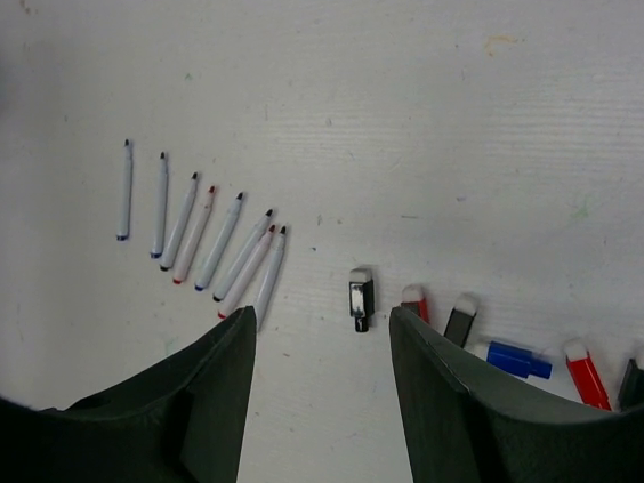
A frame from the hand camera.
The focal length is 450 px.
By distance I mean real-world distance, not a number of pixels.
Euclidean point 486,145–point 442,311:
3.9 inches
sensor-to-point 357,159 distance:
11.3 inches
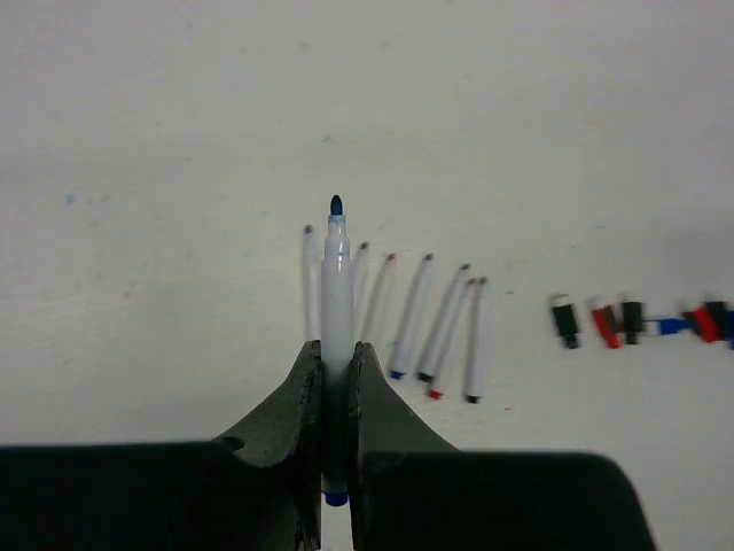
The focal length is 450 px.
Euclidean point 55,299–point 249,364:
4.4 inches
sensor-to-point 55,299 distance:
9.8 inches
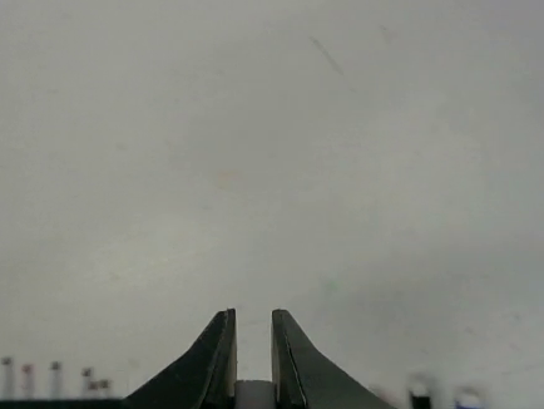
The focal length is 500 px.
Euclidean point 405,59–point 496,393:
8.2 inches
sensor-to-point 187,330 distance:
13.5 inches
